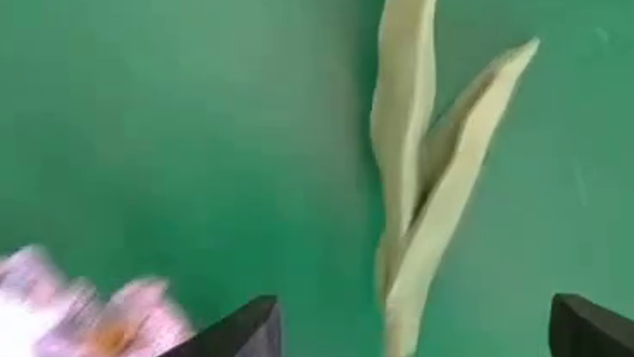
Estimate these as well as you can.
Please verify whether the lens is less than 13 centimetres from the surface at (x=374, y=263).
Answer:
no
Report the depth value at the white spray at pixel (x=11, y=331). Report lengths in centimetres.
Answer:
approx. 15.1 centimetres
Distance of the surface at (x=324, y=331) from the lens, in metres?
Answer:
approx. 0.162 metres
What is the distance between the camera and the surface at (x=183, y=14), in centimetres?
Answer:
approx. 16.1 centimetres
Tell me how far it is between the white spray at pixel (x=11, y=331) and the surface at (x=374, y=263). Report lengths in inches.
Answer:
approx. 3.9 inches
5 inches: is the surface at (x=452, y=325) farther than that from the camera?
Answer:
yes
